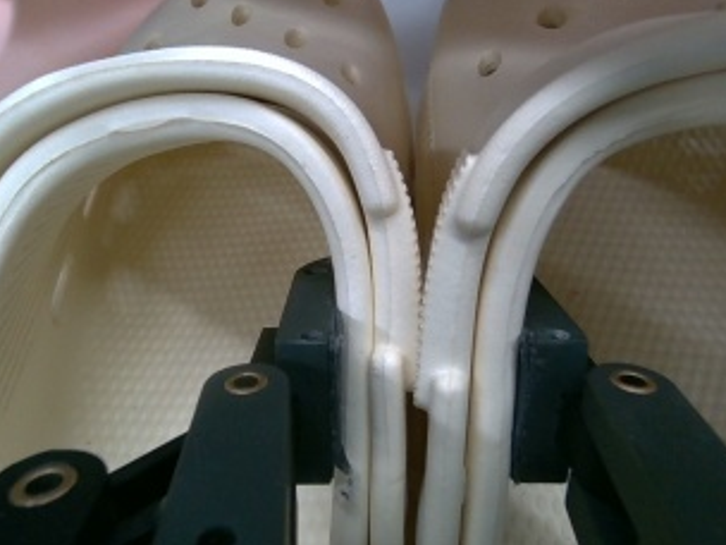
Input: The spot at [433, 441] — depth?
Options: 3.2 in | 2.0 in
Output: 3.2 in
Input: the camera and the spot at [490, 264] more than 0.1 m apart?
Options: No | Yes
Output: No
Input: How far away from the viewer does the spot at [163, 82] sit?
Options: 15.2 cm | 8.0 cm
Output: 8.0 cm
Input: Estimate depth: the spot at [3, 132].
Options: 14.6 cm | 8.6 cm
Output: 8.6 cm
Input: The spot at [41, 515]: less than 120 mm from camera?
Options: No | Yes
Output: Yes
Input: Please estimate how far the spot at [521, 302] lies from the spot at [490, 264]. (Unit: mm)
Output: 7 mm.
